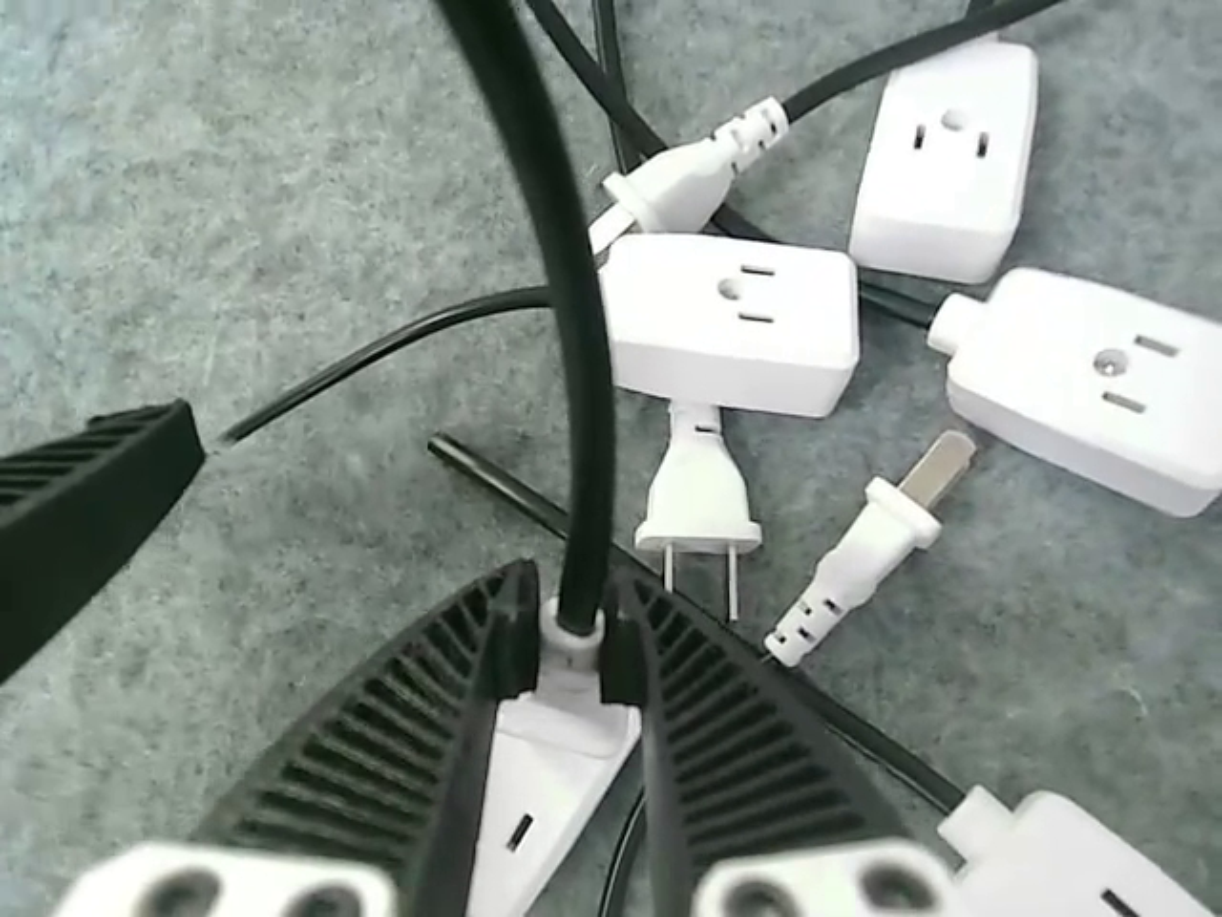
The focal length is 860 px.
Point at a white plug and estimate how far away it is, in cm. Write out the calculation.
Location: (1093, 377)
Opposite edges: (1052, 463), (1125, 293)
Size in pixels = sqrt((1125 - 1052)**2 + (463 - 293)**2) = 185 px
Physical size ~ 3.3 cm
Distance = focal length * physical size / size in pixels = 860 * 3.3 / 185 = 15.3 cm
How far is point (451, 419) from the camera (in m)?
0.197
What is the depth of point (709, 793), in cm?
8.8
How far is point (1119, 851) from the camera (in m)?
0.138
